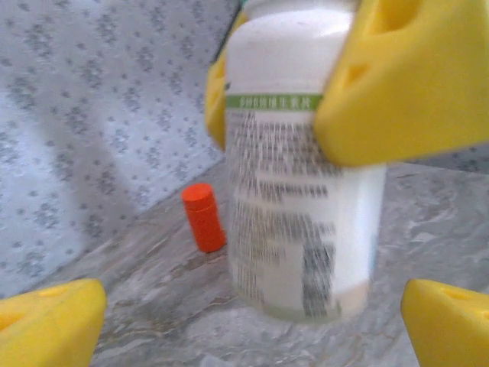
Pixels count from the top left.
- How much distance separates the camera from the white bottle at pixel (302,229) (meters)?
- 0.080 meters
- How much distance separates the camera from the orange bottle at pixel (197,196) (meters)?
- 0.463 meters
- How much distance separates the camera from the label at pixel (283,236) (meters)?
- 0.083 meters
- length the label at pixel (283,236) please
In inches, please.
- 2.3 inches
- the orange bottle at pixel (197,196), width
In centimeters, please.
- 4.8 centimeters
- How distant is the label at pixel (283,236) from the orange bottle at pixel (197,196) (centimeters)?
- 39.0 centimeters
